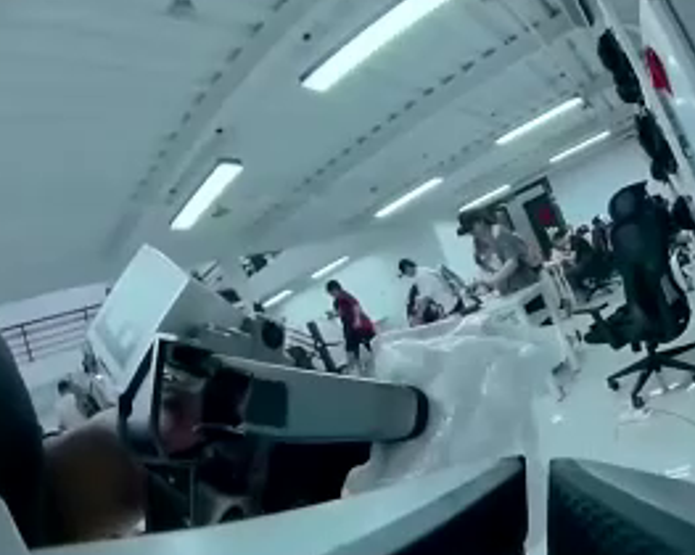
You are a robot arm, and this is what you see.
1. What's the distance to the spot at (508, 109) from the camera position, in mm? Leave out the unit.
3508
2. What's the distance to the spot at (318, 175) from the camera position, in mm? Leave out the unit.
4631
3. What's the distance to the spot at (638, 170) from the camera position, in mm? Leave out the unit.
3174
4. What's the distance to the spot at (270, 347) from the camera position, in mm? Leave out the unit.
267
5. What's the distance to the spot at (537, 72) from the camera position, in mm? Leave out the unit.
3301
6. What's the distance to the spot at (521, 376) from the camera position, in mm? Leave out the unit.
166
